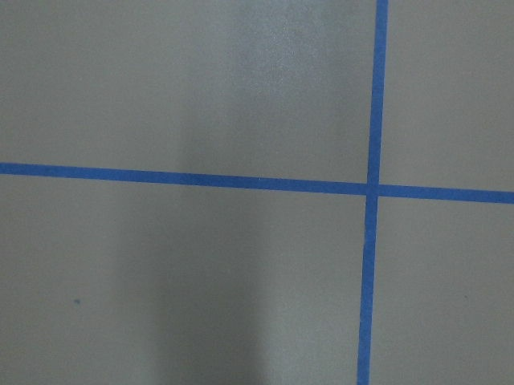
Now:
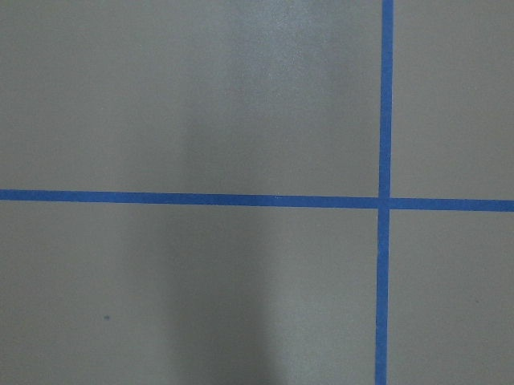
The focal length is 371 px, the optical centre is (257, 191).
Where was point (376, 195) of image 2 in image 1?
[364, 181]
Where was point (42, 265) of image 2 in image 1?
[10, 244]
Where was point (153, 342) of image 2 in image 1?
[125, 329]
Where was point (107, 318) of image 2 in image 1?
[77, 301]
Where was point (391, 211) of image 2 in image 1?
[379, 198]
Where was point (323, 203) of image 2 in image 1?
[309, 188]
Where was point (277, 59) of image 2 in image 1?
[267, 38]
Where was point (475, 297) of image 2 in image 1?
[464, 292]
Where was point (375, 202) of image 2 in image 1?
[363, 188]
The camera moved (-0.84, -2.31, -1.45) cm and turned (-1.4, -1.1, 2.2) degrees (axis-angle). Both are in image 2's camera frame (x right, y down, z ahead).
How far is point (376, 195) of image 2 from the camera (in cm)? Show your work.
Match in image 1: (364, 181)
Lens distortion: small
Corrected for the turn = (364, 181) rotated by (1.4, 1.1, -2.2) degrees = (371, 168)
Parallax in y = 168 - 195 = -27 px
Pixels from centre = 168 - 191 = -23 px
Depth = (focal length * move down - pixels from centre * move ahead) / parallax = (371 * (-2.31) - (-23) * (-1.45)) / (-27) = (-857.01 - 33.35) / (-27) = -890.36 / (-27) = 33.0 cm
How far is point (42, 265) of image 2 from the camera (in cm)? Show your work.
Match in image 1: (10, 244)
Lens distortion: small
Corrected for the turn = (10, 244) rotated by (1.4, 1.1, -2.2) degrees = (23, 243)
Parallax in y = 243 - 265 = -22 px
Pixels from centre = 243 - 191 = 52 px
Depth = (focal length * move down - pixels from centre * move ahead) / parallax = (371 * (-2.31) - 52 * (-1.45)) / (-22) = (-857.01 - (-75.4)) / (-22) = -781.61 / (-22) = 35.5 cm
